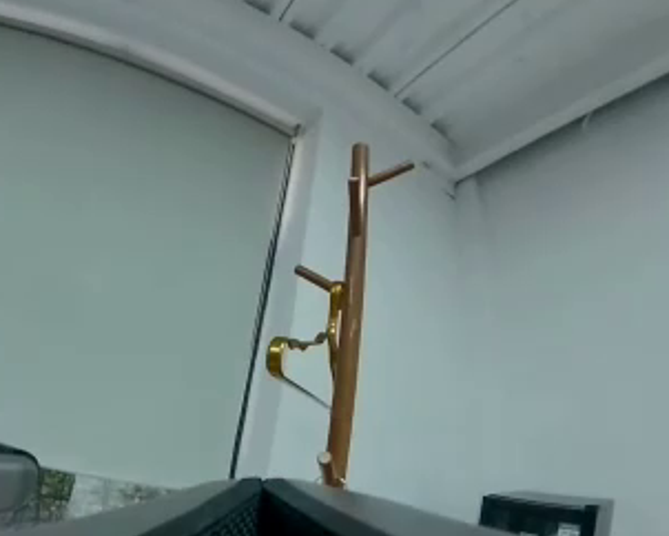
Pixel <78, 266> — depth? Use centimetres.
About 92.7 cm
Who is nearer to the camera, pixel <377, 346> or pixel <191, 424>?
Pixel <191, 424>
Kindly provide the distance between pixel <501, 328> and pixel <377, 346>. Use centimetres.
About 73.7 cm
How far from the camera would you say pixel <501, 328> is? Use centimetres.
About 163.5 cm
